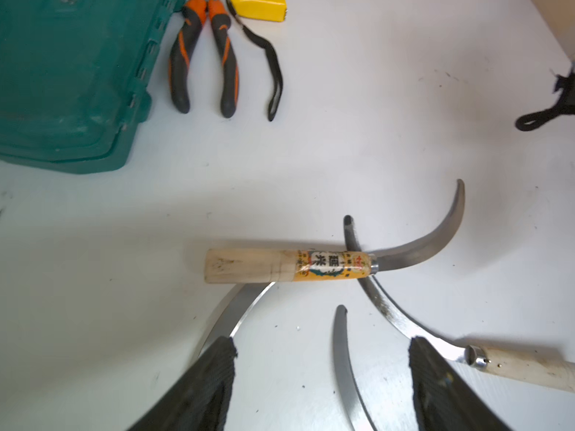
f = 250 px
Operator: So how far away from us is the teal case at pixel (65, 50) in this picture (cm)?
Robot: 15.0 cm
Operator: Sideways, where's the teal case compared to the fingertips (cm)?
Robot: Left: 15.7 cm
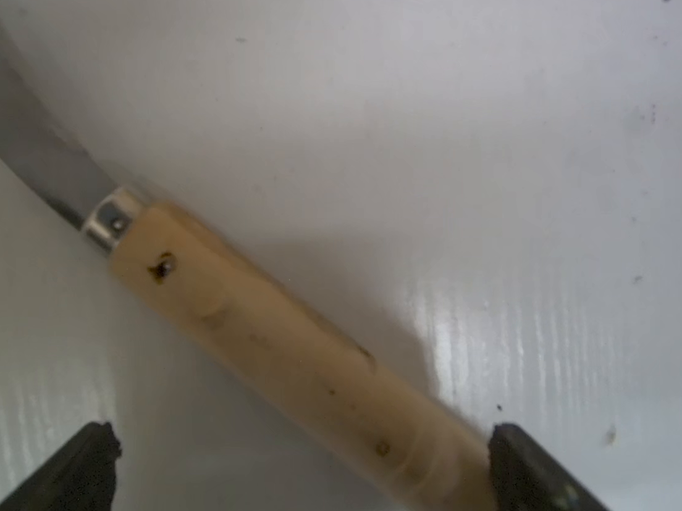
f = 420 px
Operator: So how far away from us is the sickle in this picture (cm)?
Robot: 9.1 cm
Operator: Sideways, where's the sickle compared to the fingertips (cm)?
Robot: Right: 1.8 cm
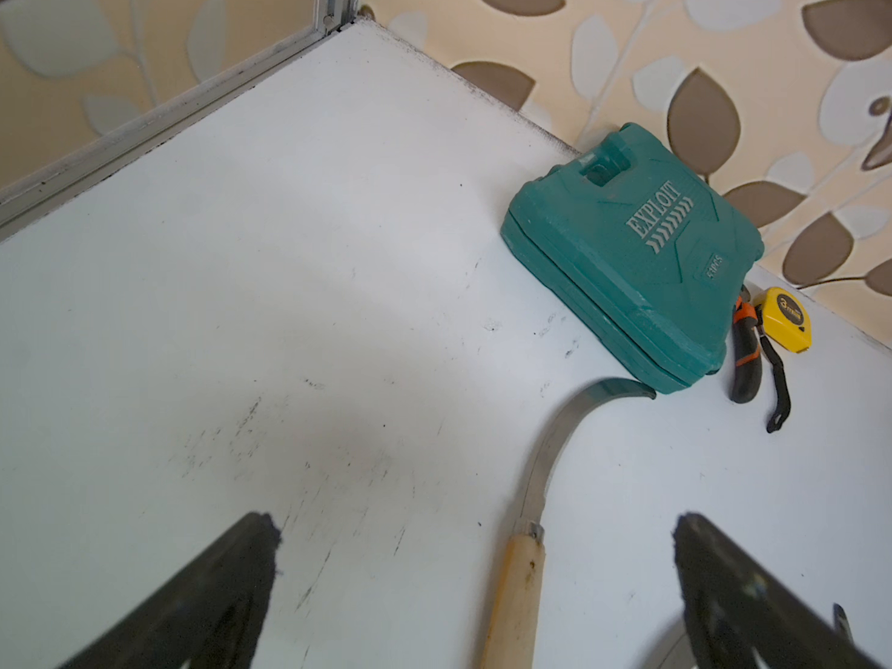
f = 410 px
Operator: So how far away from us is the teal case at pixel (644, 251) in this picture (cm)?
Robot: 32.5 cm
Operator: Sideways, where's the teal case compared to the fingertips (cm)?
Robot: Right: 13.5 cm
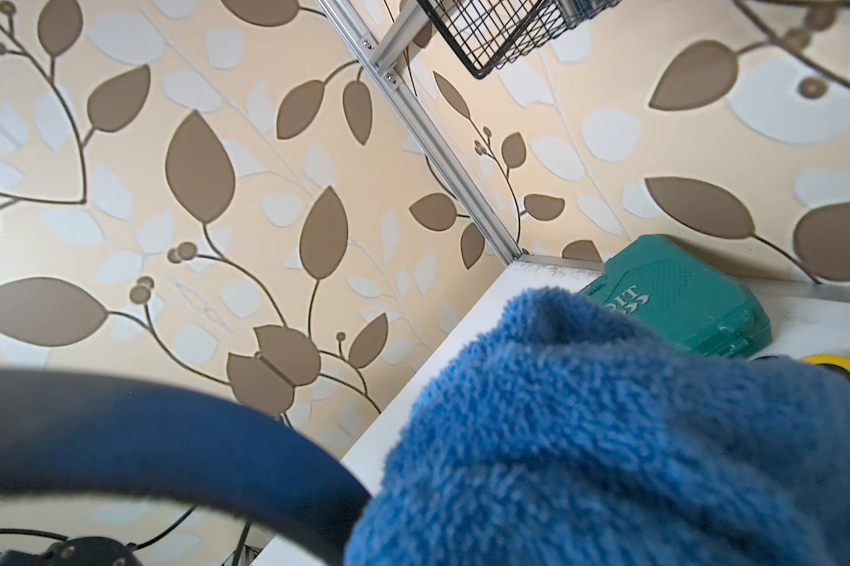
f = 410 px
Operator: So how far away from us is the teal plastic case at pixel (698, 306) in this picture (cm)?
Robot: 38.0 cm
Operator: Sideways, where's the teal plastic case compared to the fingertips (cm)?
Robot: Right: 24.3 cm
